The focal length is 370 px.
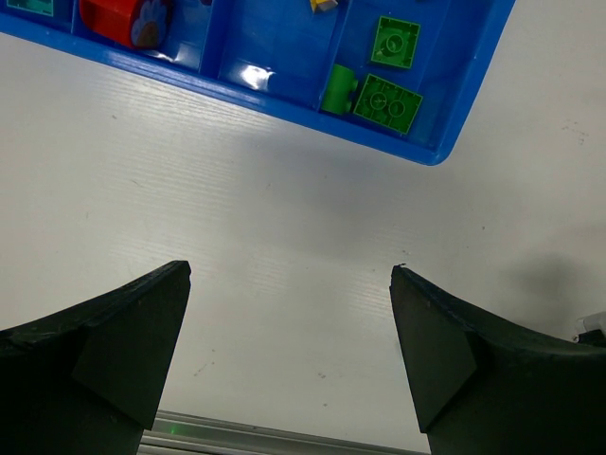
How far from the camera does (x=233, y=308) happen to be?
36.7 cm

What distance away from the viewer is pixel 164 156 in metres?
0.32

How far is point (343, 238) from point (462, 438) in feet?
0.89

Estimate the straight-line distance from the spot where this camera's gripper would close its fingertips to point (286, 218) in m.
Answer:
0.19

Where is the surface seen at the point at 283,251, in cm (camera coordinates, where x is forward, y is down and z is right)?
(35.1, 1.9, -1.8)

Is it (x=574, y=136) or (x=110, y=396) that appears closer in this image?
(x=110, y=396)

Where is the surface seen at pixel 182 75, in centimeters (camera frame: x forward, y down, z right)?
(22.1, -9.3, -7.2)

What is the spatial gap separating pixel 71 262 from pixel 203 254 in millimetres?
124

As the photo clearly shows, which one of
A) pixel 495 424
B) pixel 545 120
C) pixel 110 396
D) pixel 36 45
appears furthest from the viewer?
pixel 545 120

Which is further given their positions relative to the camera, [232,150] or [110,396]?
[232,150]

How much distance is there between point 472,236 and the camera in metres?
0.35

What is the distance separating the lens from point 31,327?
8.1 centimetres

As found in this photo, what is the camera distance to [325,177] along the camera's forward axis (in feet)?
1.08

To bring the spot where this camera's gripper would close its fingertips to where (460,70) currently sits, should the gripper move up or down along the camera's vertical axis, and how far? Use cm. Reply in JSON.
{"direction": "up", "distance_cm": 12.1}

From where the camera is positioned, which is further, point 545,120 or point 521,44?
point 545,120

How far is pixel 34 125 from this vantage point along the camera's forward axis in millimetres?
307

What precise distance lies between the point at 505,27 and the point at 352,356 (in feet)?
1.09

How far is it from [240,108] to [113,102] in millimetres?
104

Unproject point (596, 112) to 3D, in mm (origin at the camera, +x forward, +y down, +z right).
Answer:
(323, -104, 257)

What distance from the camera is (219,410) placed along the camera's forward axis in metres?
0.41

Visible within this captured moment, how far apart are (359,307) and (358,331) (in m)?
0.03

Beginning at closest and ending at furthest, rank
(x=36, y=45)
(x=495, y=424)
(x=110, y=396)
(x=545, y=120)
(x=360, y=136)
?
1. (x=495, y=424)
2. (x=110, y=396)
3. (x=360, y=136)
4. (x=36, y=45)
5. (x=545, y=120)

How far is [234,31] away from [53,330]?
274 mm

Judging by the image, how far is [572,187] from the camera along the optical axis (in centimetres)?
34.3

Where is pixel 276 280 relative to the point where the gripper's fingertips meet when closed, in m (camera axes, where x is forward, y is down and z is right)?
(0.210, 0.031, -0.019)

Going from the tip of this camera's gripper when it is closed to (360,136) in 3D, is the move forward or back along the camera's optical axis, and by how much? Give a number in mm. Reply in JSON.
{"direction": "forward", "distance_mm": 89}

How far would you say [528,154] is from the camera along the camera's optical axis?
33.1 cm
